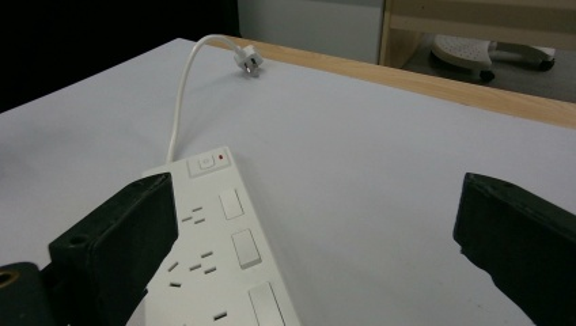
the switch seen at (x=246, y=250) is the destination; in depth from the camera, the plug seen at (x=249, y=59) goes closer
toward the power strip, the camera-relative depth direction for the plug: closer
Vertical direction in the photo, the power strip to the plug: up.
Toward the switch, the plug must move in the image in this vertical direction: down.
